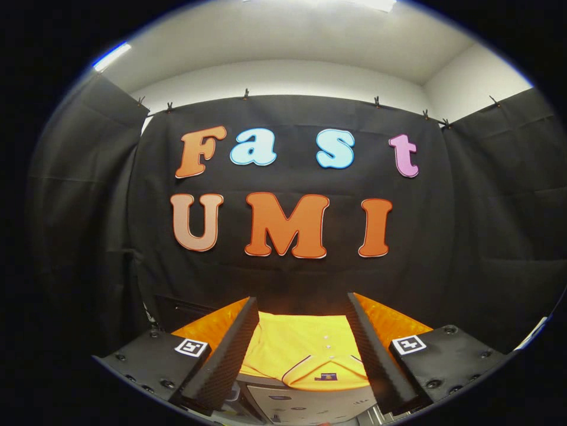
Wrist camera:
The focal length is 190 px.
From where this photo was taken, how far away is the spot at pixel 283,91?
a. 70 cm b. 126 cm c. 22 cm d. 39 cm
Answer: b
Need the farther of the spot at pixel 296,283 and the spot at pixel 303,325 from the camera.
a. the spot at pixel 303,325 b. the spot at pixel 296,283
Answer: b
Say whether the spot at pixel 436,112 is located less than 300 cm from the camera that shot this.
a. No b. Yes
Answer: b
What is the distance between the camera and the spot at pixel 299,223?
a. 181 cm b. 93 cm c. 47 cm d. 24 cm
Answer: b
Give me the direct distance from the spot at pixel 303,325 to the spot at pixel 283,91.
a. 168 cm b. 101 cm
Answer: a
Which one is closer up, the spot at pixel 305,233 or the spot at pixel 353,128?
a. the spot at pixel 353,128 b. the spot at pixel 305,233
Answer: b
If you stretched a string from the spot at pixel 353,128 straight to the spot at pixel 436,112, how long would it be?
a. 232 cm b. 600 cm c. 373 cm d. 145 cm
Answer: d
